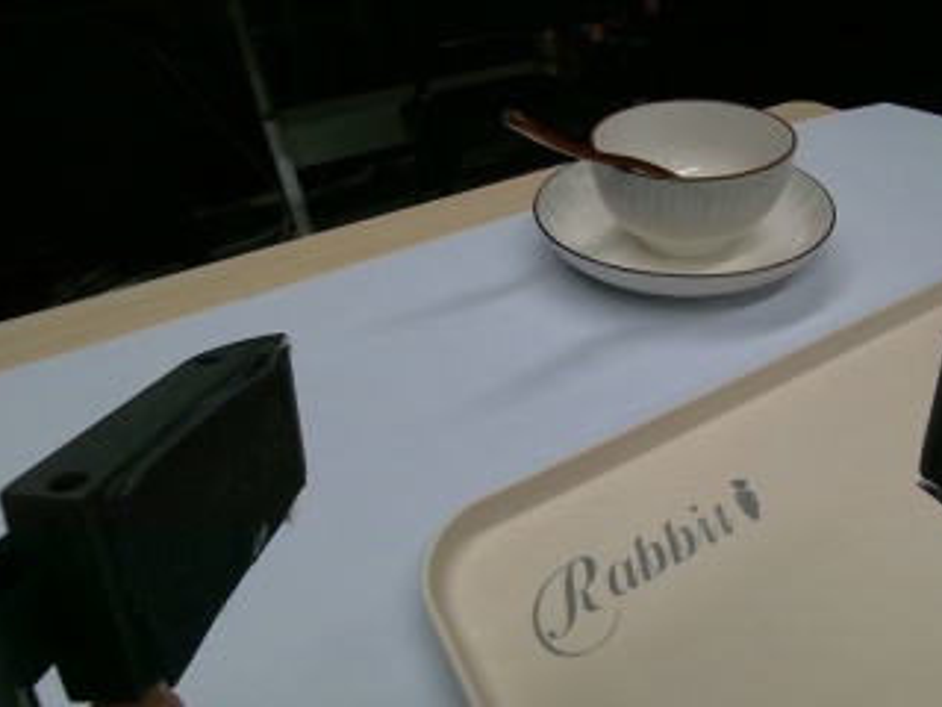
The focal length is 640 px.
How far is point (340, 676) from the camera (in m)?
0.205
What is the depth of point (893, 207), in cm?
44.2
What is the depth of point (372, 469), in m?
0.274
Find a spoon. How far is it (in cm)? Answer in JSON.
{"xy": [519, 122], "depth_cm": 27.8}
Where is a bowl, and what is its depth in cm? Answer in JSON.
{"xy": [716, 139], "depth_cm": 40.1}
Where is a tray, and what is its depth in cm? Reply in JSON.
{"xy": [725, 564], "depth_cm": 22.9}
